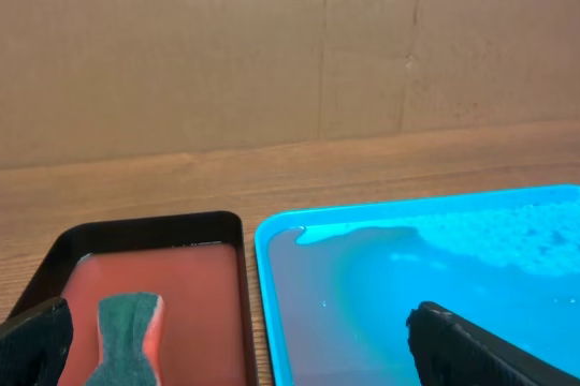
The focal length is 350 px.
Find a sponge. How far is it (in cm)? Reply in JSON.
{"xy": [129, 311], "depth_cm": 27.5}
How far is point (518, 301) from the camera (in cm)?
29.0
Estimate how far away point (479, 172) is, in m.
0.484
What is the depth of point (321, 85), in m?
0.582
